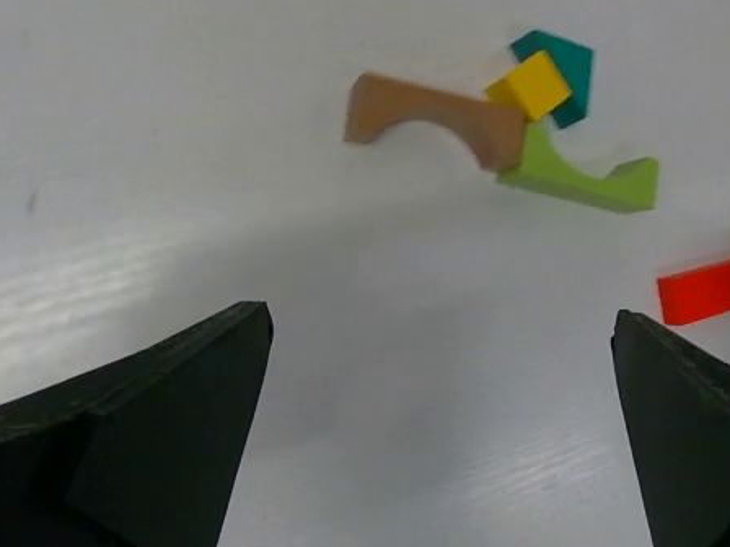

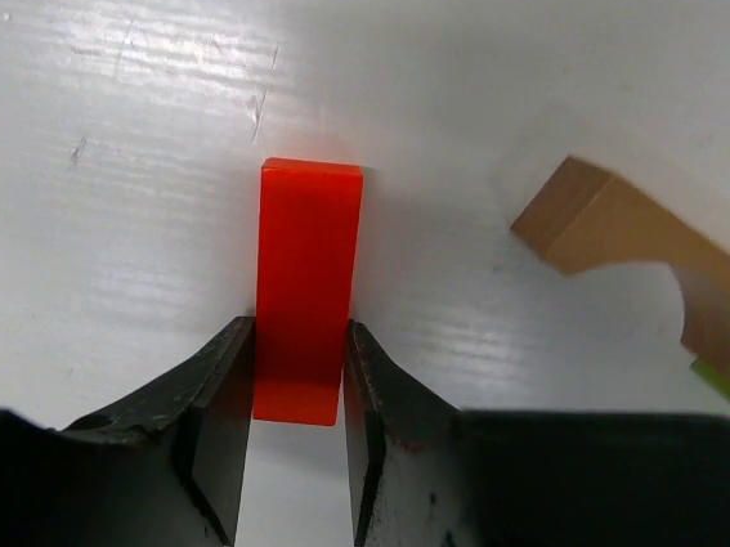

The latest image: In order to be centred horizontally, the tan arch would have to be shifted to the left.
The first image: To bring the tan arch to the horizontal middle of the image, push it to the left.
